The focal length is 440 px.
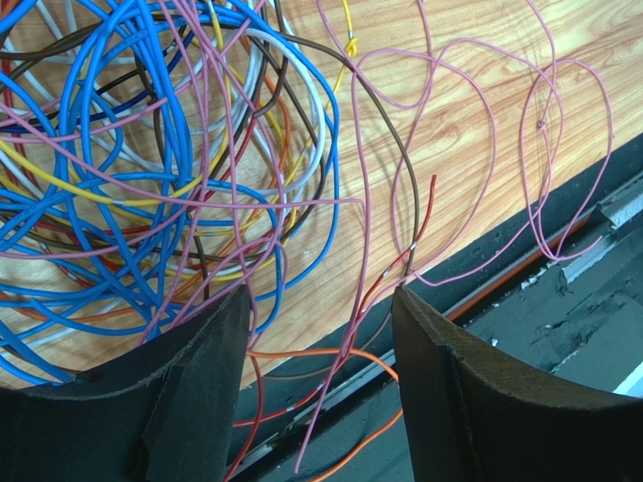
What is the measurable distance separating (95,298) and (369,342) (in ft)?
0.397

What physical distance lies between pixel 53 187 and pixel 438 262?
17.0 centimetres

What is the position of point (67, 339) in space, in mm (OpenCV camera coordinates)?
(-84, 33, 144)

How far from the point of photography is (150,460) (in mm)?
65

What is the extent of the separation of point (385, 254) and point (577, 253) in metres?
0.143

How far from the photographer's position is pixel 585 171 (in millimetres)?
272

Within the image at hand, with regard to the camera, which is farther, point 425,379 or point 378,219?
point 378,219

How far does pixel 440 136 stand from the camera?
0.680 feet

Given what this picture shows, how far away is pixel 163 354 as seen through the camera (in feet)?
0.287

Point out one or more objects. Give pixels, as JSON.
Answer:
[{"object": "cables", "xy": [118, 151]}]

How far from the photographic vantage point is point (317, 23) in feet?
0.563

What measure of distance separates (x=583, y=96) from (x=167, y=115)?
24.3cm

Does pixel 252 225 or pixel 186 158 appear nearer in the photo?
pixel 186 158

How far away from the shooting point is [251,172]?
16.5 cm

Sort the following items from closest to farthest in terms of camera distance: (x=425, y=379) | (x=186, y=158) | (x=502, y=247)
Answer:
(x=425, y=379) < (x=186, y=158) < (x=502, y=247)

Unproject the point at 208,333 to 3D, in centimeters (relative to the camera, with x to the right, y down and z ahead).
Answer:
(-2.6, 2.1, 10.0)

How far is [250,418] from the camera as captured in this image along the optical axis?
0.606 feet

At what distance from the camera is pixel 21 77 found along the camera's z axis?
129 mm
